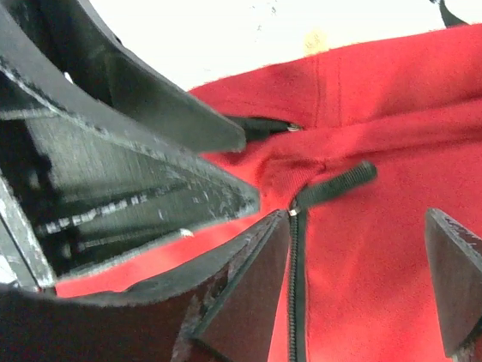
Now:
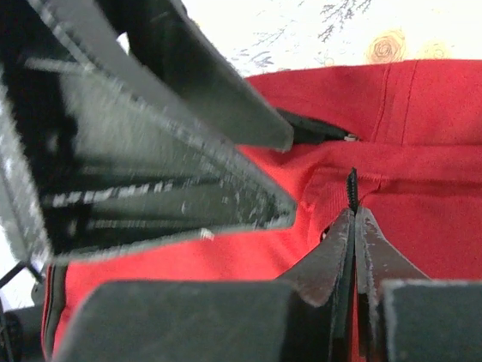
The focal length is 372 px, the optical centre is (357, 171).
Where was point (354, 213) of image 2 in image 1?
[305, 193]
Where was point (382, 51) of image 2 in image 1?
[312, 42]
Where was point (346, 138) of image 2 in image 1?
[290, 129]
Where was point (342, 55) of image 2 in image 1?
[274, 54]
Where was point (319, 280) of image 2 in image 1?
on the gripper
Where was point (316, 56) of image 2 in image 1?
[251, 59]
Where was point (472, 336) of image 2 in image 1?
on the gripper
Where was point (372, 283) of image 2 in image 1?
on the gripper
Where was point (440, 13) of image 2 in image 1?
out of view
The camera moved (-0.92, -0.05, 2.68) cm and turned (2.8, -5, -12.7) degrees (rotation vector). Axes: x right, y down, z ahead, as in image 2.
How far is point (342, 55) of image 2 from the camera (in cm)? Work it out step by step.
Same point in image 1: (274, 54)
Lens distortion: small
Without the rotation = (274, 54) rotated by (-2.8, 5, 12.7) degrees = (333, 64)
Parallax in x = 333 - 342 = -9 px, too small to triangulate
Depth: about 31.3 cm
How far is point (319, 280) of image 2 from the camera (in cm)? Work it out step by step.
Same point in image 1: it moves with the camera, so can't triangulate
Depth: about 7.8 cm
